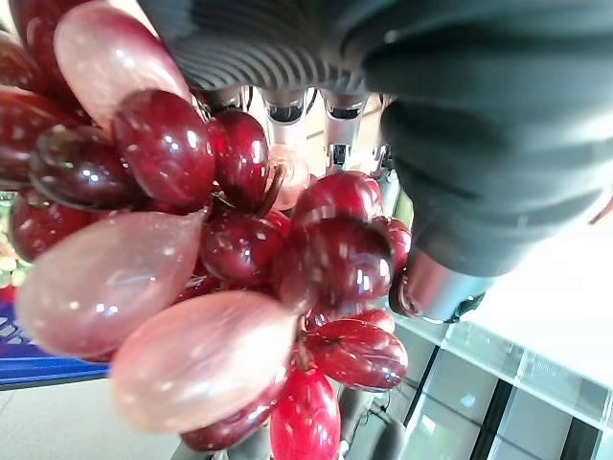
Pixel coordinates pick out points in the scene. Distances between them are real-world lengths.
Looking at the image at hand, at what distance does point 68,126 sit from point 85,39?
2.5cm

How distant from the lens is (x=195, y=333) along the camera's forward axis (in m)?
0.076

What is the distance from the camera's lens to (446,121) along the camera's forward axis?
0.053 metres

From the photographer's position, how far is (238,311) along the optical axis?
3.25 inches

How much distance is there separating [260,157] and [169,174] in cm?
2.6

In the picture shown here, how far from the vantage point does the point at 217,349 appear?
0.250 ft

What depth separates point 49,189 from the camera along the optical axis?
76 mm

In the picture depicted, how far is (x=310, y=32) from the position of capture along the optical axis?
0.185ft

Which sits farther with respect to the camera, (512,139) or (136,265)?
(136,265)

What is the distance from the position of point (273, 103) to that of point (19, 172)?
84 mm

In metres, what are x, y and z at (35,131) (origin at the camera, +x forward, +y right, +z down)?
(0.081, -0.074, -0.032)

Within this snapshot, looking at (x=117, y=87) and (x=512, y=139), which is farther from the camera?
(x=117, y=87)

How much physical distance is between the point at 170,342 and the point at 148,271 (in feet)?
0.060

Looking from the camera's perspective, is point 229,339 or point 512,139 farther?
point 229,339

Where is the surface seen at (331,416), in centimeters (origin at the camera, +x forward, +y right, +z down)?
(10.4, 0.7, 5.7)

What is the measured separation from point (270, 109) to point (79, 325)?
0.105 metres

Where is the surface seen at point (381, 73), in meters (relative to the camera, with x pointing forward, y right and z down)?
(0.054, 0.012, -0.032)

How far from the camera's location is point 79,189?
0.076 m

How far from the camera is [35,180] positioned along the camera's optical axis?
78 millimetres

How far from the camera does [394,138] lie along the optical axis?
2.56 inches
